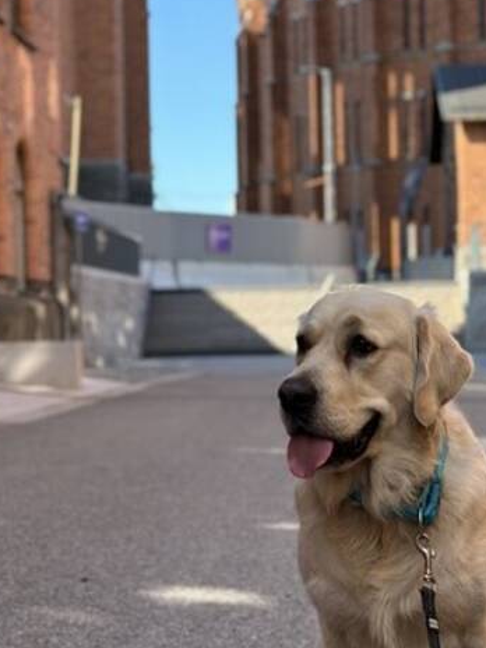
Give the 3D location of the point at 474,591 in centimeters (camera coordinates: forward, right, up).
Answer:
(263, 48, -56)

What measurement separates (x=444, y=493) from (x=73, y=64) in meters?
51.4

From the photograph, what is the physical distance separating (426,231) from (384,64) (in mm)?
10766

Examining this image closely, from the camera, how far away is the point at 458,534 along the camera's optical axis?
2.69m

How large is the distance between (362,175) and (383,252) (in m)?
4.47

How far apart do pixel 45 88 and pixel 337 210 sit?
41.0m

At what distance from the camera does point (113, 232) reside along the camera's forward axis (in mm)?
37054

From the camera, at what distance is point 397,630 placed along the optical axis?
2.68 meters

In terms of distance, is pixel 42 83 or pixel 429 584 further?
pixel 42 83

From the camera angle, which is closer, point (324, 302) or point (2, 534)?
point (324, 302)

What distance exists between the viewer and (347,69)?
6886 cm

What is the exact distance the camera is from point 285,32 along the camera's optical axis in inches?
2909

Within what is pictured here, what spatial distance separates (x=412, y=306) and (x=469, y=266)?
38.1m

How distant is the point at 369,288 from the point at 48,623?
2.65 metres

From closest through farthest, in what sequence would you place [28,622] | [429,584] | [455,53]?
[429,584]
[28,622]
[455,53]

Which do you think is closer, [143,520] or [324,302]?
[324,302]

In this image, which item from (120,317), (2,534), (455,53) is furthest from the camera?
(455,53)

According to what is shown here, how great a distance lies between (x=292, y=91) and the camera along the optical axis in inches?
2915

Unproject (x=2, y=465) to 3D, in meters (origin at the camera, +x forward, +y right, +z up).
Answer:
(10.15, -1.94, -1.14)

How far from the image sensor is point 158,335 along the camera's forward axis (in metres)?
41.0

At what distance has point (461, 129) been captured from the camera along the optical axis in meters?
41.2

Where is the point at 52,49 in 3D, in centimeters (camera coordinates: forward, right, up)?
(2946, -446, 643)

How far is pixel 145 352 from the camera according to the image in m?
40.1
